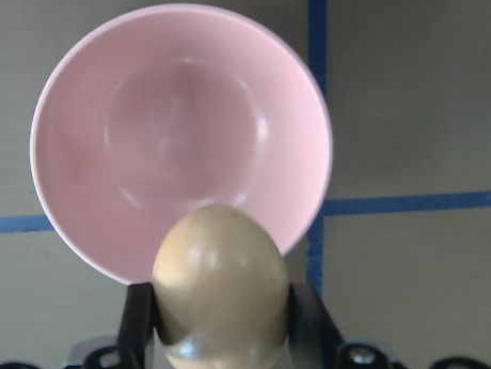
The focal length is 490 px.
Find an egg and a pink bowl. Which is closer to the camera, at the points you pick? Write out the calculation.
Egg: pixel (220, 278), depth: about 14.0 cm
Pink bowl: pixel (180, 109), depth: about 26.1 cm
Compare the depths: 14.0 < 26.1
Answer: egg
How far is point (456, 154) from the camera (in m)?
0.275
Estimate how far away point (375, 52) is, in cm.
26.2
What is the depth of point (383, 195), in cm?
28.1
